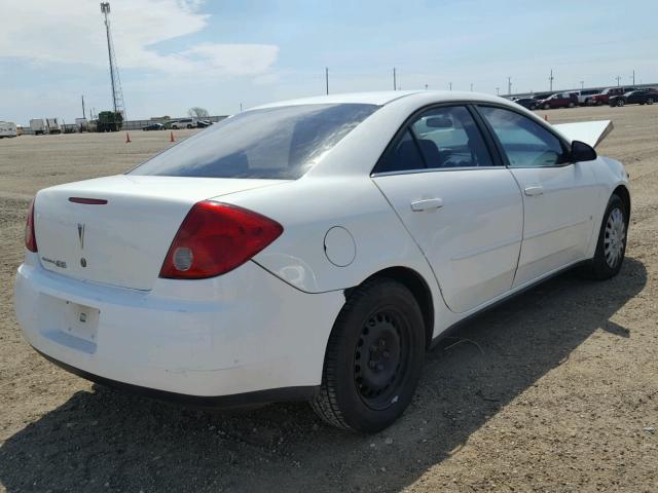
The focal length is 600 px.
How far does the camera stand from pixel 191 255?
2291 mm

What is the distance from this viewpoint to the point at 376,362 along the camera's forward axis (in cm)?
286

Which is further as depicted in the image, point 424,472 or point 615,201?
point 615,201

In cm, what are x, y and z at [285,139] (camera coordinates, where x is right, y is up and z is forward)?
(-23, 56, 312)

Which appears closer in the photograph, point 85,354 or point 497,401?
point 85,354

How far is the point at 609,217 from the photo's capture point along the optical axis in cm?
493

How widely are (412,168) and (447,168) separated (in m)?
0.31

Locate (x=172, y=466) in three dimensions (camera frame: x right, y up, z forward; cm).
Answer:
(-70, -99, 266)

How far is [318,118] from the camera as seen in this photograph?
10.6 ft

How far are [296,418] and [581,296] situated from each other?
281 centimetres

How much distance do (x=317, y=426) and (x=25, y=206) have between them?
7.95 m

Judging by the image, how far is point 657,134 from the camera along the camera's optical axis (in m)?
20.2

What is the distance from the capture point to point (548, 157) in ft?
14.1

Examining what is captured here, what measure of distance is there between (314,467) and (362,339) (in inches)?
23.8

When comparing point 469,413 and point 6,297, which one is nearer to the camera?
point 469,413

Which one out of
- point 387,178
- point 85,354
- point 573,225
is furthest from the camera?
point 573,225

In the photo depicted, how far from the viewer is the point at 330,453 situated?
2734 mm

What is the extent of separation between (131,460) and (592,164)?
3951 millimetres

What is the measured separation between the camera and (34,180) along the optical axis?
13.6 meters

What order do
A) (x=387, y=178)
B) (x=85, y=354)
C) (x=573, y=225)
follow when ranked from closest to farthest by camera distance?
(x=85, y=354) < (x=387, y=178) < (x=573, y=225)

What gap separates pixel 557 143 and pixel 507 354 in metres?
1.75

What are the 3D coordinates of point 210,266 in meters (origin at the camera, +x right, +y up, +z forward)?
(-0.45, -0.08, 2.27)

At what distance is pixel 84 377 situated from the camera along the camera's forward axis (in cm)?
258
